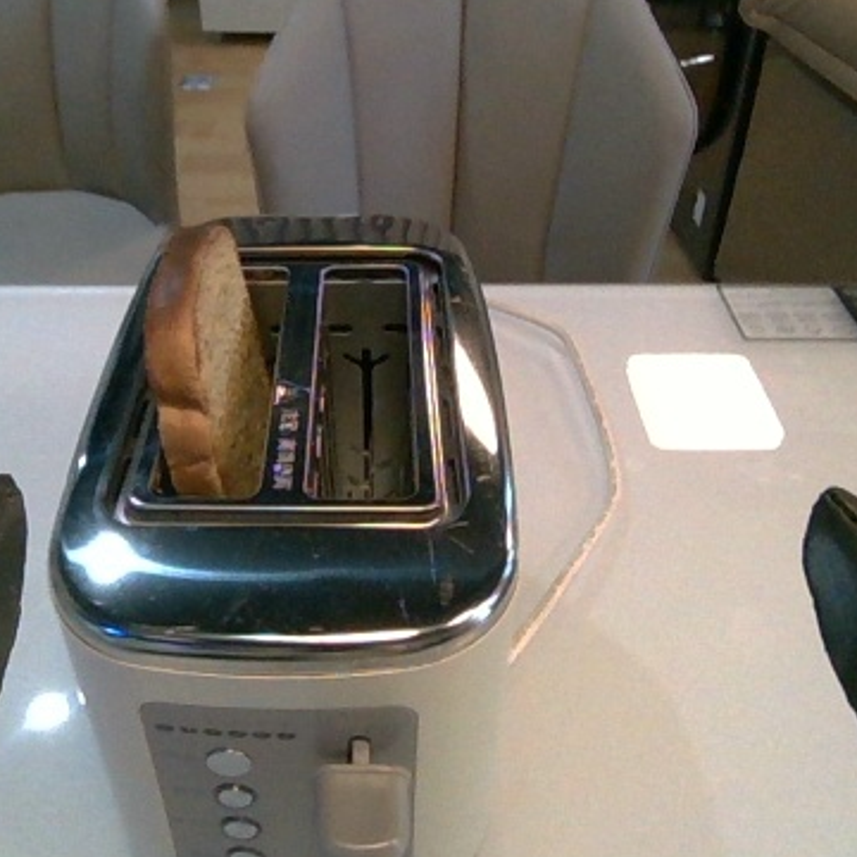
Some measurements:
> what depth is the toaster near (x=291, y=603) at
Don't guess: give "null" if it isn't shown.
That's 275 mm.
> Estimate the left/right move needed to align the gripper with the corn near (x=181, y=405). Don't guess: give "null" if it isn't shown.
null
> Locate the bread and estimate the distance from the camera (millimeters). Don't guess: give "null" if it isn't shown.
(x=208, y=355), 341 mm
